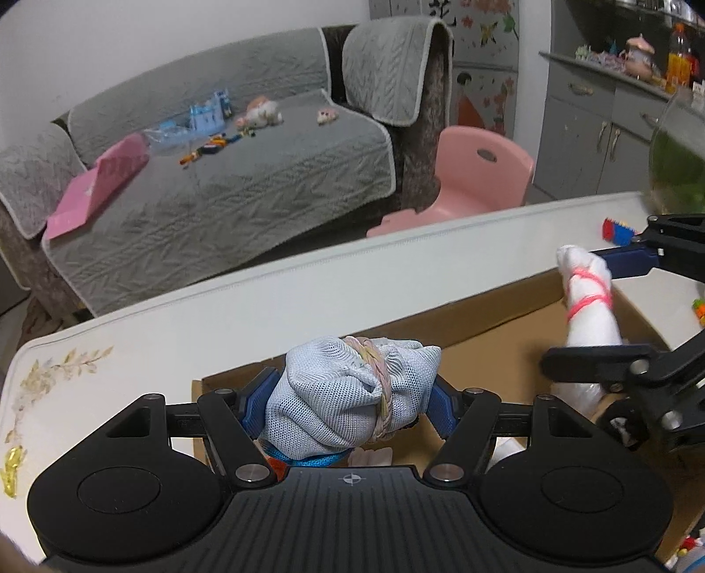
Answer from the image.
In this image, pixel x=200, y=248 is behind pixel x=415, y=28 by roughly 242 mm.
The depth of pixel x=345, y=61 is 1021 mm.
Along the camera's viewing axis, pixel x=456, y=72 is 966 mm out.
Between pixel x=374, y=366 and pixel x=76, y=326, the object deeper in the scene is pixel x=76, y=326.
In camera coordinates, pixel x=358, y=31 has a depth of 906 mm.
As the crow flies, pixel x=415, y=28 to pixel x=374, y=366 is 950 mm.
